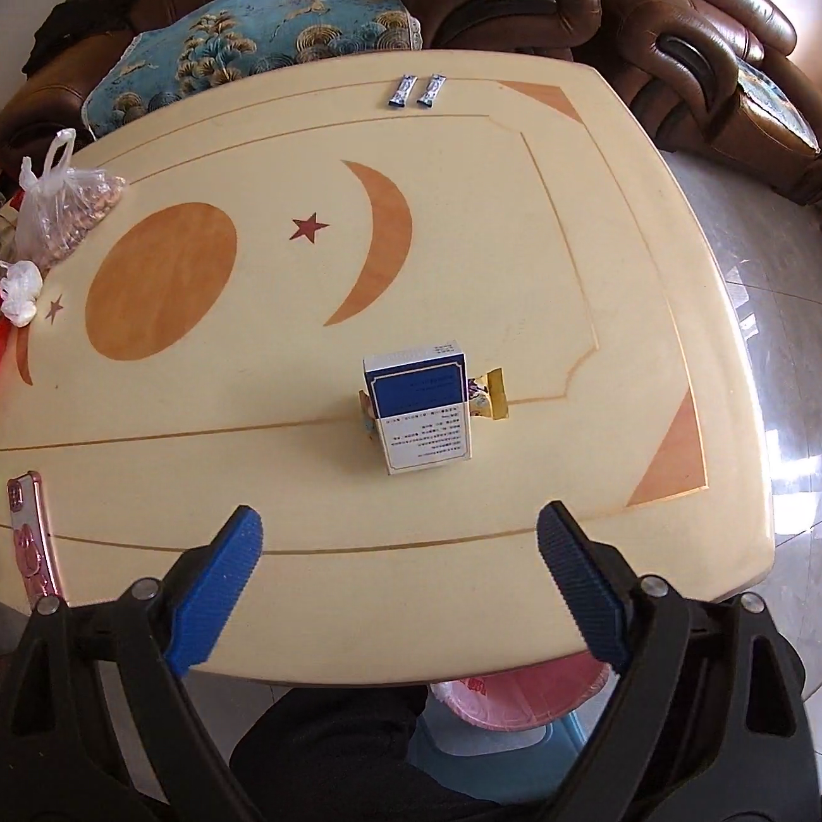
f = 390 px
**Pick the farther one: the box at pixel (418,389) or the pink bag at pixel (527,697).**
pink bag

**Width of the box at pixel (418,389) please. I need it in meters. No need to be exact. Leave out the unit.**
0.06

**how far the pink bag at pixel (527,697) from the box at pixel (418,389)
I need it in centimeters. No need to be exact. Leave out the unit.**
54

